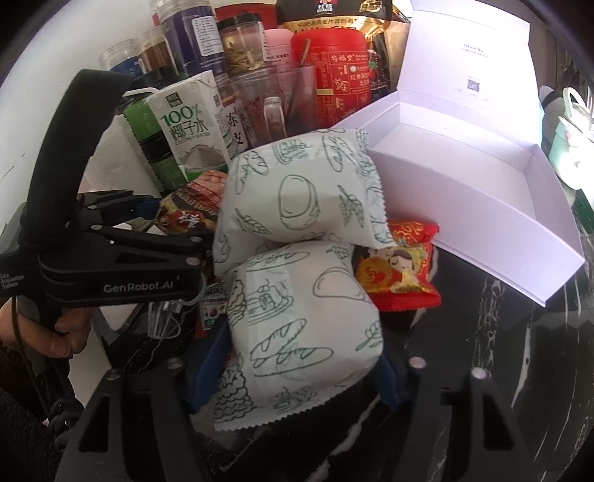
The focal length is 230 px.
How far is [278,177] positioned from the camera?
4.06 inches

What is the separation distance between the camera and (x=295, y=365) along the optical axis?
7.7 cm

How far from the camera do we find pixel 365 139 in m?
0.127

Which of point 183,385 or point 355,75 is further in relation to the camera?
point 355,75

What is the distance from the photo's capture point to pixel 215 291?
0.147 meters

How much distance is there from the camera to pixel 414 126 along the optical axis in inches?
10.36

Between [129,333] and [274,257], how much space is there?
0.146 m

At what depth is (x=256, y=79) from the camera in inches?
7.28

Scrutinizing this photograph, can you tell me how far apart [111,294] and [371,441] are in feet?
0.467

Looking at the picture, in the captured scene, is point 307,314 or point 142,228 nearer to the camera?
point 307,314

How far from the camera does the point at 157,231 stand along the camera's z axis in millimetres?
203

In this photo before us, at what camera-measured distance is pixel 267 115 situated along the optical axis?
146mm

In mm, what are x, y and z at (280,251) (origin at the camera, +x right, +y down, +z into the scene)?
(-7, -3, 113)

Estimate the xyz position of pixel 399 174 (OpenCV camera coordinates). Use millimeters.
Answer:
(68, -53, 129)

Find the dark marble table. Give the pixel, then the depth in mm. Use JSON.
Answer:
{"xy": [483, 333], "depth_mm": 101}

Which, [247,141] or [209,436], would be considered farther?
[247,141]

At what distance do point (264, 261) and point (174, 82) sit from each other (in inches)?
9.11

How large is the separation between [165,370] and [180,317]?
8.6cm
